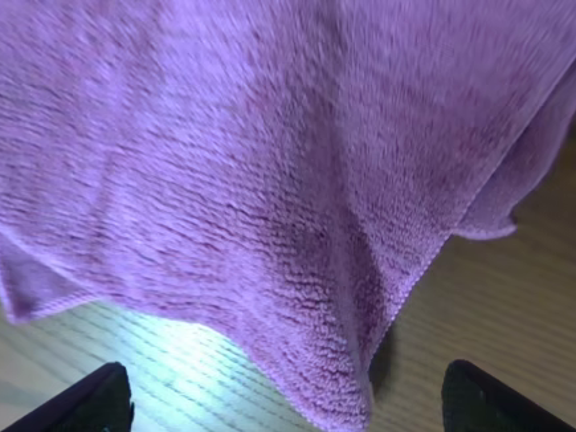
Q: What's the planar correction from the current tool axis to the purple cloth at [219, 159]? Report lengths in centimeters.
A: 2.5 centimetres left, 2.8 centimetres up
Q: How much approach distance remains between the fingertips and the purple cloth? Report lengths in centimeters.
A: 9.4 centimetres
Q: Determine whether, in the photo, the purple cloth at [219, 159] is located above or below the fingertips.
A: above
